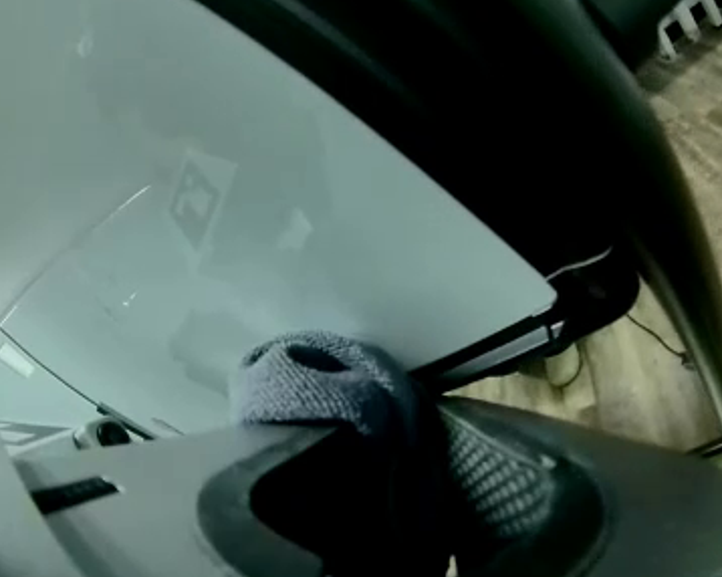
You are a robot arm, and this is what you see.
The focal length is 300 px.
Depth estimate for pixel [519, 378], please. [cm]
About 77.7 cm.

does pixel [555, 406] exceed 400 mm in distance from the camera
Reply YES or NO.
YES.

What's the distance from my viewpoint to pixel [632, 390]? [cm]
49.1 cm, roughly.

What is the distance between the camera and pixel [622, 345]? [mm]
Approximately 558 mm.

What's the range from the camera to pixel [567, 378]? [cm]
Pixel [567, 378] sits about 64.6 cm away.

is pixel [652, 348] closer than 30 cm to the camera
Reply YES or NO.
NO.

